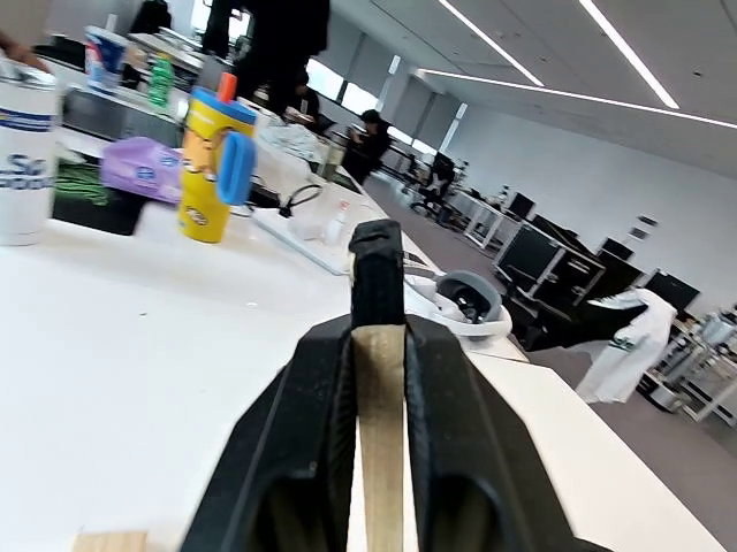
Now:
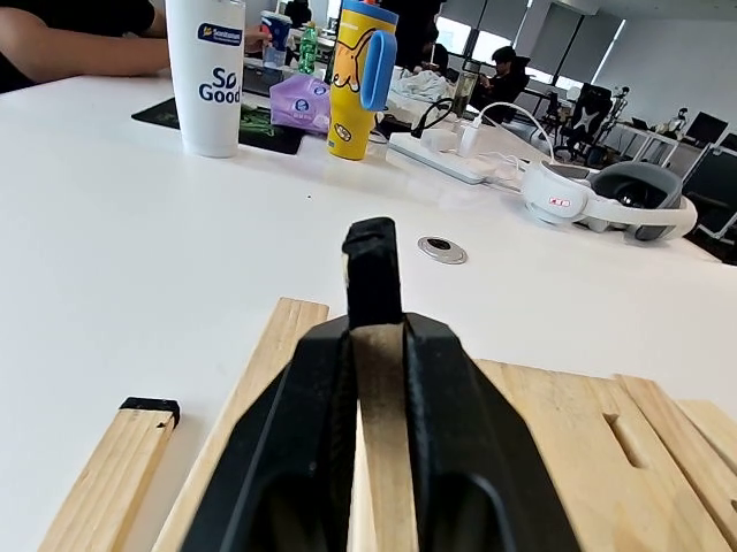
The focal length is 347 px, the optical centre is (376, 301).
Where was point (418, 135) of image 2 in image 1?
[286, 213]
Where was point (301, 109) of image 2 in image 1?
[143, 177]
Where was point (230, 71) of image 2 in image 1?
[37, 158]
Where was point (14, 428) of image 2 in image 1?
out of view
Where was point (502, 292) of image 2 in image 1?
hidden
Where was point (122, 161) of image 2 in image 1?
out of view
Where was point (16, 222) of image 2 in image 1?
out of view
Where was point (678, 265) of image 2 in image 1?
[498, 366]
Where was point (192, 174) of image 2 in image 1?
out of view
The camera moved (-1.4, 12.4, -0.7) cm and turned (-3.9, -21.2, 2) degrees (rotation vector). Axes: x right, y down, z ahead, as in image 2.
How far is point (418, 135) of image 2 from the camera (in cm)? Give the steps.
Same point in image 1: (286, 213)
Lens distortion: small
Without the rotation = (286, 213) rotated by (3.9, 21.2, -2) degrees = (413, 191)
Disparity in y = 191 − 135 = 56 px
Pixels from centre = 191 − 301 = -110 px
Depth = (focal length × move down − pixels from centre × move ahead) ÷ disparity = (347 × 12.4 − (-110) × (-0.7)) ÷ 56 = (4302.8 − 77) ÷ 56 = 4225.8 ÷ 56 = 75.5 cm
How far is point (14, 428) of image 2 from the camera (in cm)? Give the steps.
Same point in image 1: out of view, so can't triangulate
Estimated depth ≈ 15.1 cm
